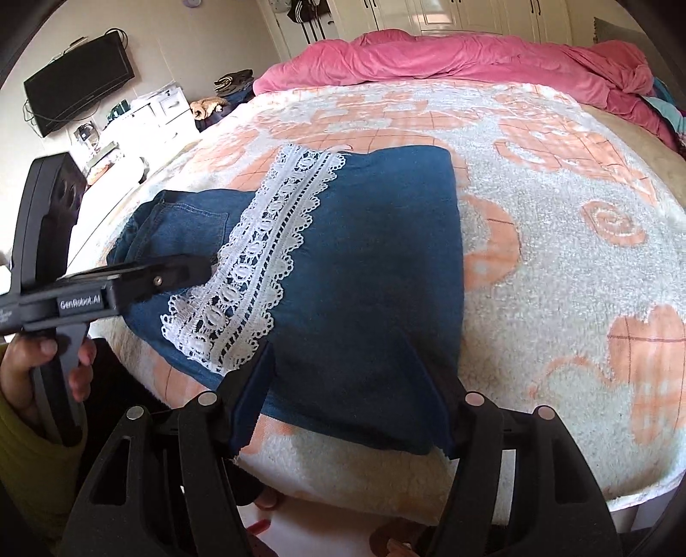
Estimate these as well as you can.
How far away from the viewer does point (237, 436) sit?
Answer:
6.3 cm.
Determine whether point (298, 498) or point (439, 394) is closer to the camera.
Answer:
Point (439, 394).
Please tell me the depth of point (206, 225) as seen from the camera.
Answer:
22.3 cm.
